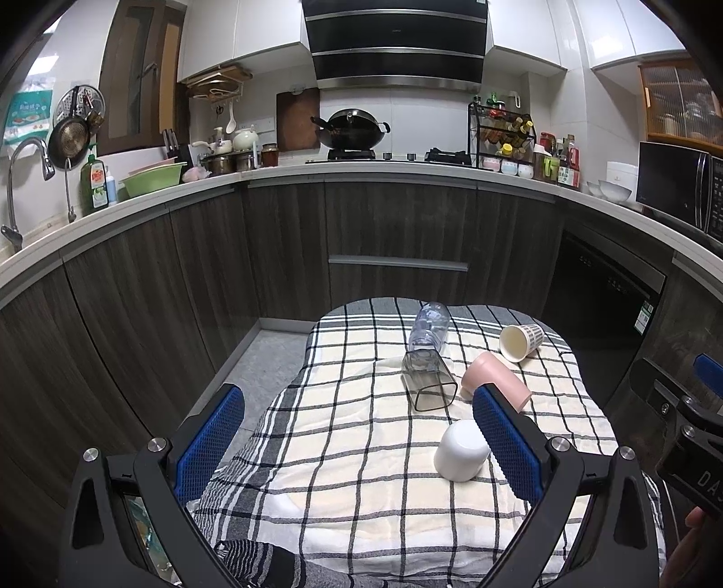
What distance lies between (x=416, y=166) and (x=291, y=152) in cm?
91.5

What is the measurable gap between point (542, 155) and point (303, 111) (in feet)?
4.358

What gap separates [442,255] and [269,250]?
754 mm

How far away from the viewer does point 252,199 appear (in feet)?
3.539

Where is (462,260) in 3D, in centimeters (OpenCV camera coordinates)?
(43.0, -19.4, 108.6)

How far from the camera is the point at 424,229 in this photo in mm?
1049

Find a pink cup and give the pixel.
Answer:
(499, 385)

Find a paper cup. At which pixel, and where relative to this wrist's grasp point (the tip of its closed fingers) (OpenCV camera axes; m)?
(520, 342), offset (0.316, 0.034, 0.342)

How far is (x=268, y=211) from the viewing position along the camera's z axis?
43.25 inches

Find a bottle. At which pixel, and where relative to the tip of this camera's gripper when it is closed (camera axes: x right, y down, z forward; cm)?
(429, 326), offset (13.2, 0.1, 36.9)

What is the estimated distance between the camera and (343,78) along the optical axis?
1.102 m

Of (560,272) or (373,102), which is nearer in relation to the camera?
(560,272)

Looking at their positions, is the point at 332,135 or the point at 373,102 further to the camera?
the point at 373,102

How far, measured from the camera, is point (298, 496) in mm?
278

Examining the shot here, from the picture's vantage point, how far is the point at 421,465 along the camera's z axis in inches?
12.55

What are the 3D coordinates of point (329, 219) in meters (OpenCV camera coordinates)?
(-0.118, -0.354, 1.085)

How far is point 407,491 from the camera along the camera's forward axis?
285 mm

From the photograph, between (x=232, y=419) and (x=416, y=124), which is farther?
(x=416, y=124)

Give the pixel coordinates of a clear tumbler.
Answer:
[427,382]

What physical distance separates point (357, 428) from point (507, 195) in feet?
3.289

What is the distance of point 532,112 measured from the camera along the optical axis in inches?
39.71
